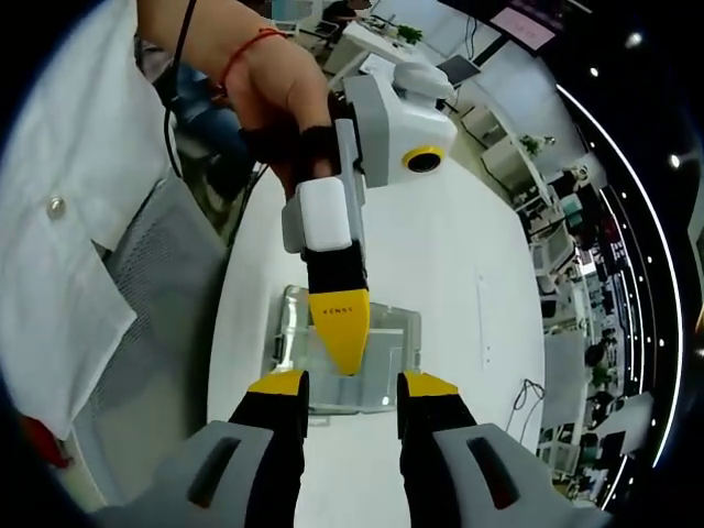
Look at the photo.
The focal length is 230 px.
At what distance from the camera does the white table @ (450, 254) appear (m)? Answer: 0.540
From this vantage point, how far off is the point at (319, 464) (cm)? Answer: 24.8
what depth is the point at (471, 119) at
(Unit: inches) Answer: 139.2
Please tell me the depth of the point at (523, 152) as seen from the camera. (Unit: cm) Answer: 277.9
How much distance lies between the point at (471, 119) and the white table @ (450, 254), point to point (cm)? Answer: 476.0
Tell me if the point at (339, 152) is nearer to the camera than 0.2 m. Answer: yes
